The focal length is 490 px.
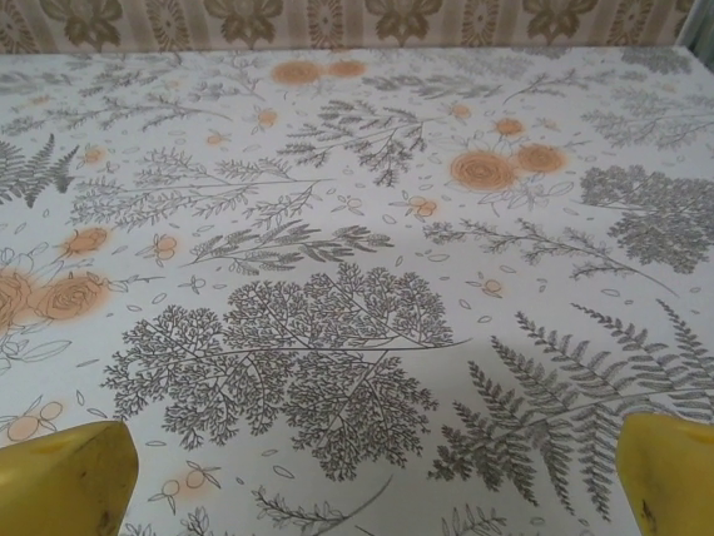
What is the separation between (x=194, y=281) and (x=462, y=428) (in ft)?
0.486

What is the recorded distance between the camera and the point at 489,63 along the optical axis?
396mm

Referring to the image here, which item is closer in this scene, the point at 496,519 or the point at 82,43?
the point at 496,519

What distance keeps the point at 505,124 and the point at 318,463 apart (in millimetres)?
260

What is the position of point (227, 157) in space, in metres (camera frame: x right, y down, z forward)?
(-0.084, -0.072, 0.319)

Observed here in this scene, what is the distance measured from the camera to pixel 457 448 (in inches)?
7.58

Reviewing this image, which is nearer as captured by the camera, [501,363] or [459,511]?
[459,511]

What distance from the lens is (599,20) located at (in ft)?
1.429

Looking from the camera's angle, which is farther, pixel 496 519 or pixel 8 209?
pixel 8 209

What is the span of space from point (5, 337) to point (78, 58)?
28.7 centimetres

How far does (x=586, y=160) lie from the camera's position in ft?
1.017

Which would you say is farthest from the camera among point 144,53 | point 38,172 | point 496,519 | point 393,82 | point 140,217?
point 144,53

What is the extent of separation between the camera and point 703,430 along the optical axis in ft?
0.264

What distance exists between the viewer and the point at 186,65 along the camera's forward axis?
1.315 ft

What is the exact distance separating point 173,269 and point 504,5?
0.369 meters

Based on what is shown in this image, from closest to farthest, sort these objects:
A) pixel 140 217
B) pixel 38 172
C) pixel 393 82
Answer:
pixel 140 217 → pixel 38 172 → pixel 393 82

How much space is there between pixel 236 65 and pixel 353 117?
12.5 centimetres

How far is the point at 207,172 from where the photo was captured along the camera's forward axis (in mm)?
308

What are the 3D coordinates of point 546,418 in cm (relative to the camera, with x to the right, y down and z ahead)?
(7.8, 6.2, 20.0)

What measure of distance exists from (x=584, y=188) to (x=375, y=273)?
0.145m

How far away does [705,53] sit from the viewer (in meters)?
0.427

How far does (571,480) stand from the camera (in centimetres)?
18.3

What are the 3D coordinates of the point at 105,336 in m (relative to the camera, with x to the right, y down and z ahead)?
(-0.117, 0.032, 0.231)
